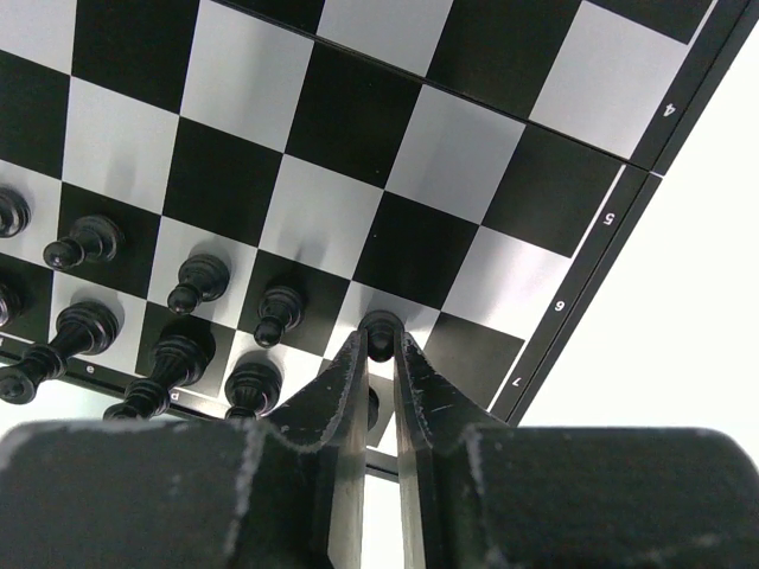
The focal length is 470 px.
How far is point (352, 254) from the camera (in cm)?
14.7
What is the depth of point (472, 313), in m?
0.15
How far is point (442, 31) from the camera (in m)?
0.12
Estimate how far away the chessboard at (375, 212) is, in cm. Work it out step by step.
Actual span ≈ 18.8 cm
Edge pixels: (31, 212), (640, 212)
Apparent span = 640 - 31 = 609 px
Depth = focal length * actual span / apparent span = 470 * 18.8 / 609 = 14.5 cm
